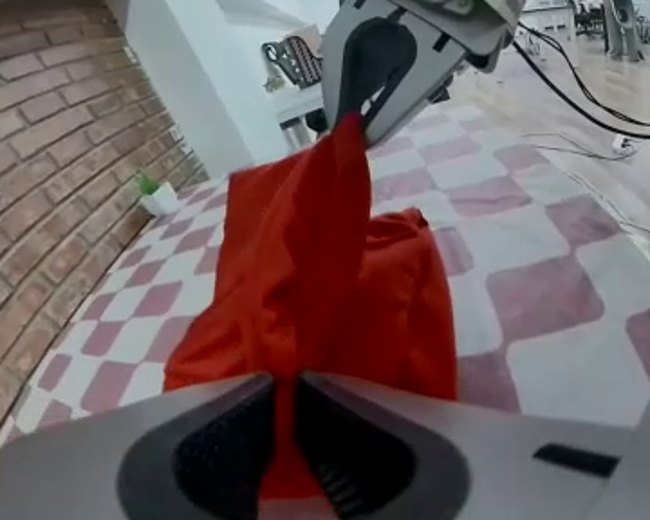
Which has the larger distance to the camera, the spot at pixel 327,141 or the spot at pixel 60,271?
spot at pixel 60,271
i need the depth for the spot at pixel 112,345
Report lengths in cm. Just the number.
30.1
Which is more close to camera, the spot at pixel 287,100 or the spot at pixel 351,91?
spot at pixel 351,91
Is distance camera to the spot at pixel 46,338 smaller than 83 cm?
Yes
I want to know how far the spot at pixel 287,100 is from the spot at pixel 78,213. Report lengths in cm. Just the number.
117.7
please estimate depth for the spot at pixel 78,213
Report lengths in cm. Just the number.
43.9
What distance separates the spot at pixel 327,141 from the spot at pixel 46,338, in cm? Just the number.
58.1
